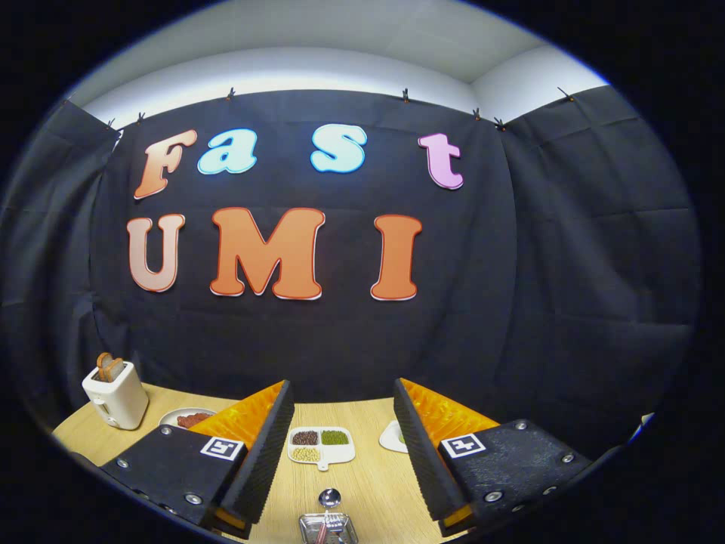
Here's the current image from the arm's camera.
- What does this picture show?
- It shows a gripper's view of a wooden table with a toaster and dishes of food, in front of a black curtain decorated with big letters.
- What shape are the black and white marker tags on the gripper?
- Square
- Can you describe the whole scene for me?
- A two-fingered gripper with black and orange jaws reaches over a light wooden table, seen through a fisheye lens. On the table are a white toaster with bread in it, some white dishes holding food, and a small metal basket with a ladle or spoon by it. Black cloth hangs behind, with large colorful letters reading "Fast UMI".
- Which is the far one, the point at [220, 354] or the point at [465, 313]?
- The point at [465, 313] sits farther back.
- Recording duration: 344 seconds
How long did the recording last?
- The recording lasted 344 seconds.
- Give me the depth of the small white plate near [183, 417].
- Depth: 41.3 centimeters.
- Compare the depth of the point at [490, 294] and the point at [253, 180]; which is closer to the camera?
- It's the point at [253, 180].
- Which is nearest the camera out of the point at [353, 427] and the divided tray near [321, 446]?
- It looks like the divided tray near [321, 446] is nearer.
